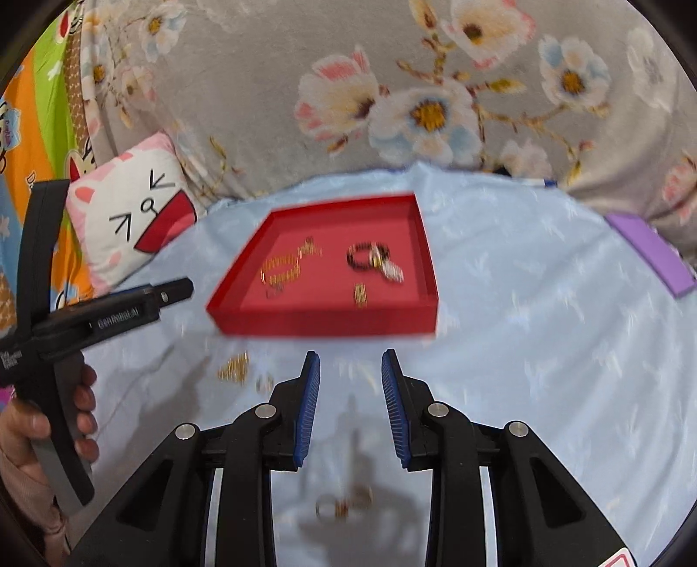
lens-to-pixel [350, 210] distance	42.1 centimetres
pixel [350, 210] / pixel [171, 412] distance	37.8 centimetres
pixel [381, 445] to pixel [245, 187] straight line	64.1 centimetres
